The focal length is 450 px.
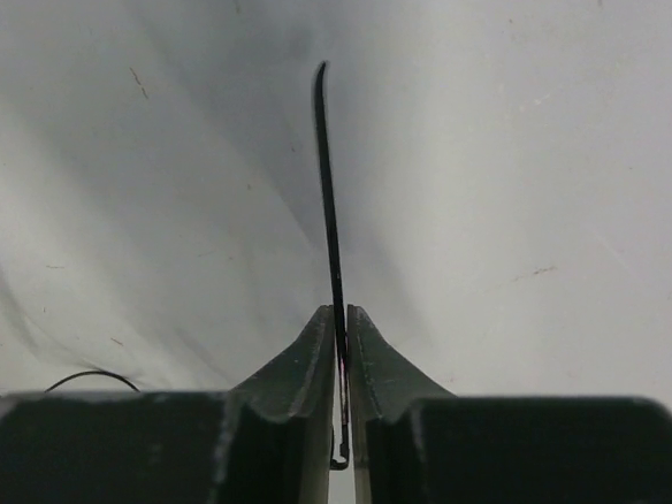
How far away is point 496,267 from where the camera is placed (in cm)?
15.4

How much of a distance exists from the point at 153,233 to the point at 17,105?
59 millimetres

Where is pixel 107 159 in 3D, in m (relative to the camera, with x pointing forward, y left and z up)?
(0.156, 0.079, 0.032)

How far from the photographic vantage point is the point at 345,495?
9.28 inches

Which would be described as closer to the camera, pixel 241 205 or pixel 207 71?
pixel 207 71

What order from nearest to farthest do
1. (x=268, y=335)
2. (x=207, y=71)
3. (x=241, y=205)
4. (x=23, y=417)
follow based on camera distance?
1. (x=23, y=417)
2. (x=207, y=71)
3. (x=241, y=205)
4. (x=268, y=335)

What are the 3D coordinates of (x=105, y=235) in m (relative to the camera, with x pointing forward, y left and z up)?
(0.172, 0.088, 0.006)

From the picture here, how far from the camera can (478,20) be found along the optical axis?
0.390ft

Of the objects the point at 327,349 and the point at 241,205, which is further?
the point at 241,205

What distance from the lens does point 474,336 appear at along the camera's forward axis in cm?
17.0

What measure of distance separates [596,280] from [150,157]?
157 millimetres

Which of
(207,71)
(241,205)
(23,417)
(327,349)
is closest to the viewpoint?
(23,417)

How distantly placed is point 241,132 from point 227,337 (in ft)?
0.290

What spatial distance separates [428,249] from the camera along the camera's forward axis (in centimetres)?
15.5

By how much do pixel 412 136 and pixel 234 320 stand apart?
0.102 m

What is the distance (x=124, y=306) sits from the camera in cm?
19.0

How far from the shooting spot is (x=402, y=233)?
0.153m

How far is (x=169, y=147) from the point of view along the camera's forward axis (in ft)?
0.493

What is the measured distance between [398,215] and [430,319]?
0.045 metres

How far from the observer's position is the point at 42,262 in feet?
0.604

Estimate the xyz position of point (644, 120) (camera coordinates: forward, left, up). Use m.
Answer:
(0.124, -0.087, 0.037)

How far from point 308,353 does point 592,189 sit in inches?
3.99
